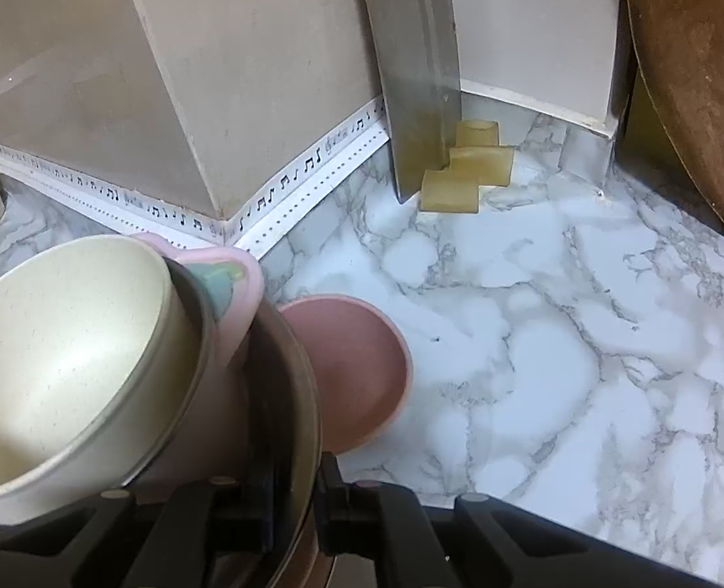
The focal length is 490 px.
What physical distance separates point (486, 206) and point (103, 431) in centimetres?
31.2

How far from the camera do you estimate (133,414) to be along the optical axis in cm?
9.8

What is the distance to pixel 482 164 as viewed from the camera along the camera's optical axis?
1.150 ft

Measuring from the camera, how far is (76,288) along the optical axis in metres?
0.153

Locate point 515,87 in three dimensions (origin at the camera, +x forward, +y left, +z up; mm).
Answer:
(343, -123, 163)

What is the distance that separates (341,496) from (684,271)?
0.316 metres

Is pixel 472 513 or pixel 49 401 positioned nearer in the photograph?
pixel 472 513

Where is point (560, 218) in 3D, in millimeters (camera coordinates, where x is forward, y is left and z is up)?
(336, -148, 58)

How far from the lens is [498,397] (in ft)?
0.811

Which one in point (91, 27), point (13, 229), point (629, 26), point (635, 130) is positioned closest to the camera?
point (91, 27)

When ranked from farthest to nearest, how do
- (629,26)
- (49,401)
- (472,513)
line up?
1. (629,26)
2. (49,401)
3. (472,513)

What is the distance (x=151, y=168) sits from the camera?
0.246 meters

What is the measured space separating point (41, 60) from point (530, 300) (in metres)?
0.336

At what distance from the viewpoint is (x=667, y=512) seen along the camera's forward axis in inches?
7.60

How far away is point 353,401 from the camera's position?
19.8cm

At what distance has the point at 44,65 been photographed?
225mm

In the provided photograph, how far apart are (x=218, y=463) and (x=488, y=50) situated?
34.6 cm

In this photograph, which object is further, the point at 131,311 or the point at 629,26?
the point at 629,26

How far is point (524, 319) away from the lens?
279 millimetres

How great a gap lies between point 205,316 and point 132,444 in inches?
1.64

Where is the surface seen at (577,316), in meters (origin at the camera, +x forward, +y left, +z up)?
(0.278, -0.133, -0.011)

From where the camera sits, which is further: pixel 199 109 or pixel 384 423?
pixel 199 109

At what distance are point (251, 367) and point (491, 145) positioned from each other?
0.933 ft
